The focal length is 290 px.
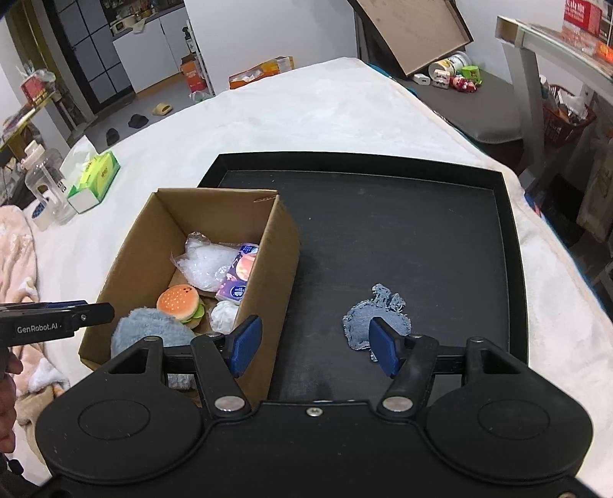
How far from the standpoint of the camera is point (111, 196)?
19.27 inches

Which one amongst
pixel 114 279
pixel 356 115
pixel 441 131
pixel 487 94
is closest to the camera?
pixel 114 279

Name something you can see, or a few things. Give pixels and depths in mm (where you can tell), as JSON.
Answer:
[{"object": "green tissue box", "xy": [94, 180], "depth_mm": 464}, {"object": "black tray", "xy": [422, 230], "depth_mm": 317}, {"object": "pink towel", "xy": [19, 261]}, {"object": "cardboard box", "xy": [284, 261], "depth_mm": 254}, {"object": "burger plush", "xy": [179, 302], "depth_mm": 266}]

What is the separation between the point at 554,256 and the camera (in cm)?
26.3

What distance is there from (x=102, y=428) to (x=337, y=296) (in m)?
0.262

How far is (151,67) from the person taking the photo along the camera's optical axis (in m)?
1.871

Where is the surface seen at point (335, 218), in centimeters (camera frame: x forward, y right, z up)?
(34.5, 2.5, 4.2)

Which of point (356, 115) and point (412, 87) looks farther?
point (412, 87)

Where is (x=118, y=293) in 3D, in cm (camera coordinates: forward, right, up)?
(23.3, -19.3, -4.0)

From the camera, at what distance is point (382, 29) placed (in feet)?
1.765

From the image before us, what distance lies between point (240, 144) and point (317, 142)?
0.475 ft

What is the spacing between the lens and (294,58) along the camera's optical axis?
134.9 cm

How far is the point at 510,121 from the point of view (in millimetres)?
482

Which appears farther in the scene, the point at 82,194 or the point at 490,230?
the point at 82,194

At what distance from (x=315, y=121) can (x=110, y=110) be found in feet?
9.644

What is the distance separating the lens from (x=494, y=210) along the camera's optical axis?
316 mm

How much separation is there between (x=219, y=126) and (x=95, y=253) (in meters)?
0.356

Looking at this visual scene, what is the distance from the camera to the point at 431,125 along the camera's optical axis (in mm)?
430
